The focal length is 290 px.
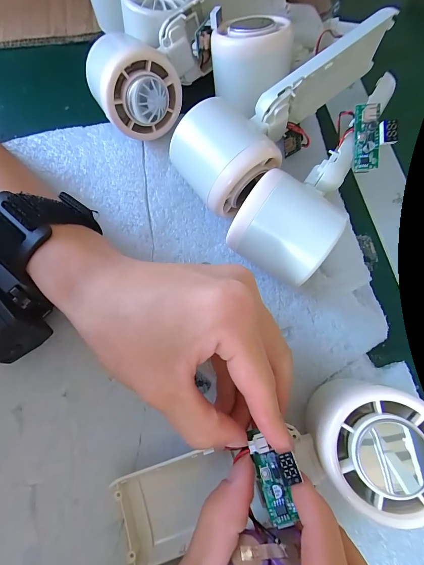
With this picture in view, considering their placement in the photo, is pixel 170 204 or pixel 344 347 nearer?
pixel 344 347

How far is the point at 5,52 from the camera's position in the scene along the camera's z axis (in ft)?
0.868

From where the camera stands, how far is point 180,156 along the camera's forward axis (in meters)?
0.195

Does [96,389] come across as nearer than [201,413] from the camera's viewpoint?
No

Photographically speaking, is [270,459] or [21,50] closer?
[270,459]

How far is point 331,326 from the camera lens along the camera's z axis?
0.192 metres

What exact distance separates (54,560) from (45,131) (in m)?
0.283

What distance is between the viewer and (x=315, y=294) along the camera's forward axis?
0.200 m

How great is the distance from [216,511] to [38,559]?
0.365 feet

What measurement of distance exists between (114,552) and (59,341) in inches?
4.79

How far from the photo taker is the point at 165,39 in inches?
7.89

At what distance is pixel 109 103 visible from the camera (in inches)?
7.64

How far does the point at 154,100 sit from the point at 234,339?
0.690ft

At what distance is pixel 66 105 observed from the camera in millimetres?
250

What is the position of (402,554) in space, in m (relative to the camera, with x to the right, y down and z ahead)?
(0.106, 0.151, 0.160)

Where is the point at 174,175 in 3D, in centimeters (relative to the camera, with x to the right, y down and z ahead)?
(-2.9, -8.3, 22.2)

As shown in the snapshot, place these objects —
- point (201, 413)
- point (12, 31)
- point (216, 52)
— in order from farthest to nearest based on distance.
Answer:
point (12, 31)
point (216, 52)
point (201, 413)

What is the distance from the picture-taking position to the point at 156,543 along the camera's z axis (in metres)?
0.155

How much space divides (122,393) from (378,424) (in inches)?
5.52

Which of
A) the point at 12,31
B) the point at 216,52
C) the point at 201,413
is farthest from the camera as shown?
the point at 12,31

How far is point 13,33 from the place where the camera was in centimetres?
26.0

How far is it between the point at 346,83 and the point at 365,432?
0.234m

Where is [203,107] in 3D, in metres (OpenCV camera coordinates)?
(-0.005, -0.110, 0.181)
